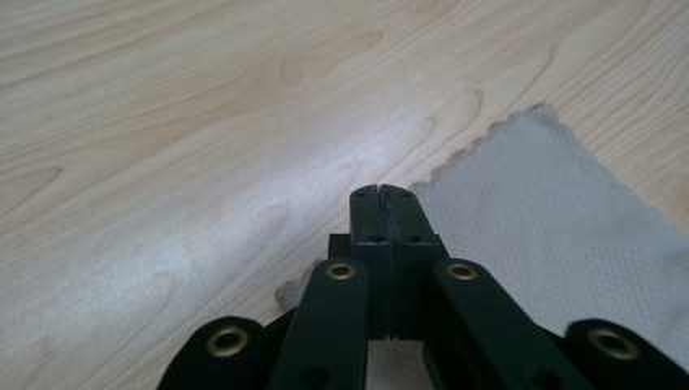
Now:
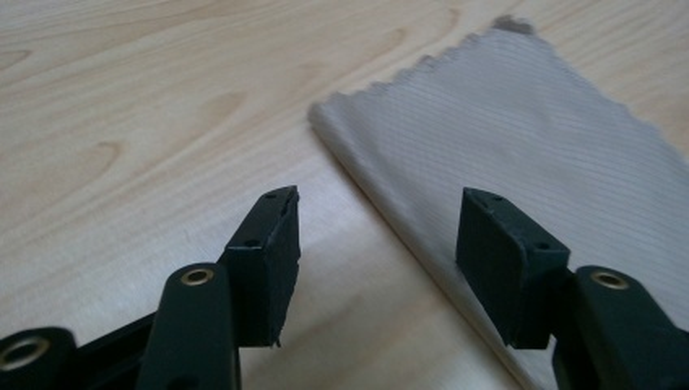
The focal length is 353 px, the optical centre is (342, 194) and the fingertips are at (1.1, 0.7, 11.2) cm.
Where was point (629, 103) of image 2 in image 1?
[639, 186]
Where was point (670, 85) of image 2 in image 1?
[673, 163]
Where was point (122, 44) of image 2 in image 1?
[157, 152]
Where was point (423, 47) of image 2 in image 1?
[453, 138]
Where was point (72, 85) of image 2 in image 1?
[113, 205]
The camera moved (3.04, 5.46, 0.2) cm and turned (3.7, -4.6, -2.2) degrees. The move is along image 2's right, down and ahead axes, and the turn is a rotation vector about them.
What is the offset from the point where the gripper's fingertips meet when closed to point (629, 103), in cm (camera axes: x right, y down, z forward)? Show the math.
Match in image 1: (639, 186)
Lens distortion: small
Corrected for the turn = (639, 186) rotated by (-3.7, 4.6, 2.2) degrees = (691, 222)
Shift in y = 222 - 103 = 119 px
Pixels from centre = 222 - 194 = 28 px
Depth = (focal length × move down - pixels from centre × move ahead) / shift = (353 × 5.46 - 28 × 0.2) / 119 = (1927.38 - 5.6) / 119 = 1921.78 / 119 = 16.1 cm
Right of the camera = (x - centre x) × depth / focal length = (629 - 342) × 16.1 / 353 = 13.1 cm
Down from the camera = (y - centre y) × depth / focal length = (103 - 194) × 16.1 / 353 = -4.2 cm
From the fingertips = (right, down, depth) - fingertips = (13.1, -4.2, 16.1) - (1.1, 0.7, 11.2) = (12.0, -4.9, 4.9) cm
Between the fingers? no
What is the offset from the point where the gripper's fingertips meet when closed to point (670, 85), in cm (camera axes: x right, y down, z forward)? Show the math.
Match in image 1: (673, 163)
Lens distortion: small
Corrected for the turn = (673, 163) rotated by (-3.7, 4.6, 2.2) degrees = (730, 199)
Shift in y = 199 - 85 = 114 px
Pixels from centre = 199 - 194 = 5 px
Depth = (focal length × move down - pixels from centre × move ahead) / shift = (353 × 5.46 - 5 × 0.2) / 114 = (1927.38 - 1) / 114 = 1926.38 / 114 = 16.9 cm
Right of the camera = (x - centre x) × depth / focal length = (670 - 342) × 16.9 / 353 = 15.7 cm
Down from the camera = (y - centre y) × depth / focal length = (85 - 194) × 16.9 / 353 = -5.2 cm
From the fingertips = (right, down, depth) - fingertips = (15.7, -5.2, 16.9) - (1.1, 0.7, 11.2) = (14.6, -5.9, 5.7) cm
Between the fingers? no
